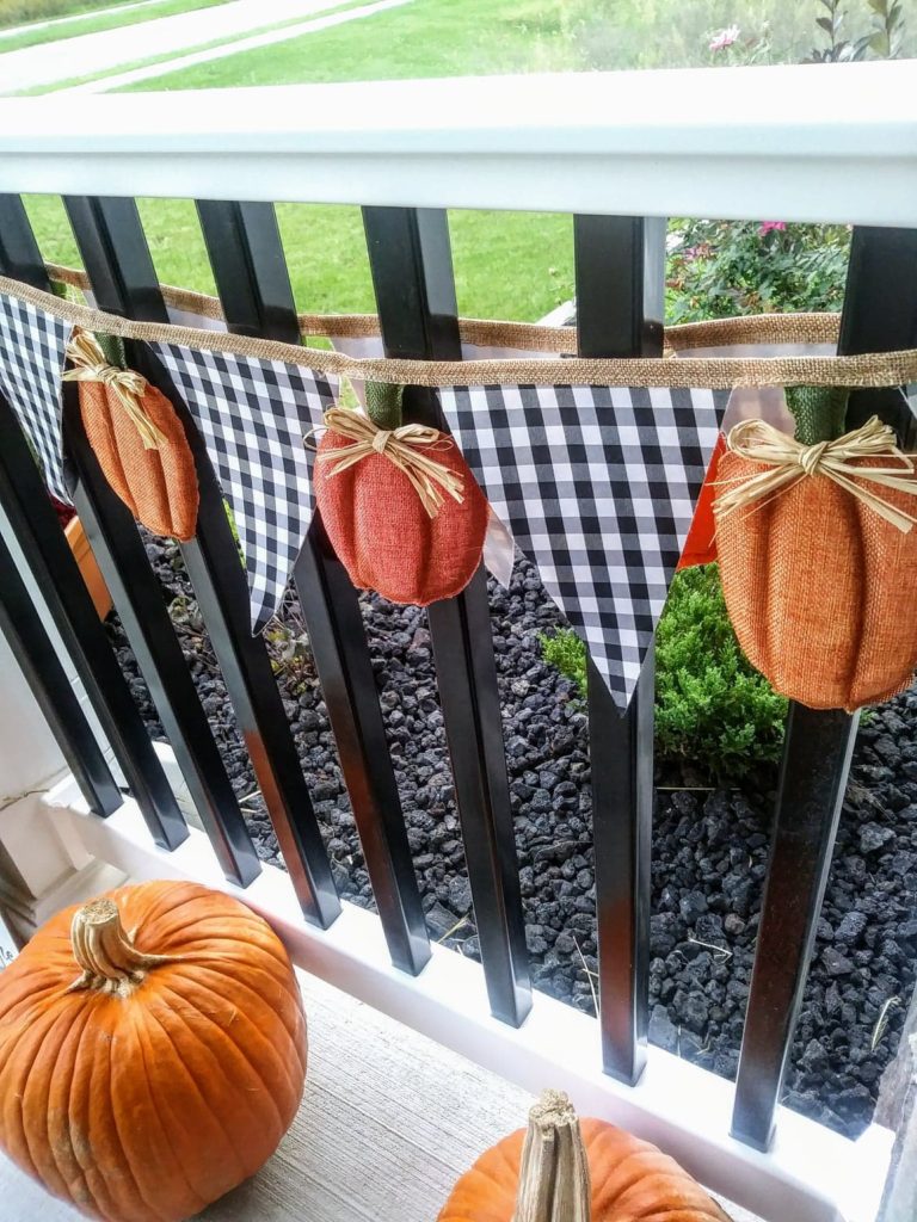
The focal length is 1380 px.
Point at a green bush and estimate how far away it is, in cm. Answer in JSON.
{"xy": [699, 682], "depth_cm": 187.0}
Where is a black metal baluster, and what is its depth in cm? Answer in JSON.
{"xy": [616, 735], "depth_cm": 116.3}
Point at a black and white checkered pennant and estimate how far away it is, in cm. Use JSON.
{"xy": [595, 497], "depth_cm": 96.8}
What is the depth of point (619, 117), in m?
0.835
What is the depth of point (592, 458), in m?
0.954
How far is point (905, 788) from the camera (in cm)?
188.2
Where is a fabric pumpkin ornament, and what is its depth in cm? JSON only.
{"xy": [398, 503], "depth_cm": 102.1}
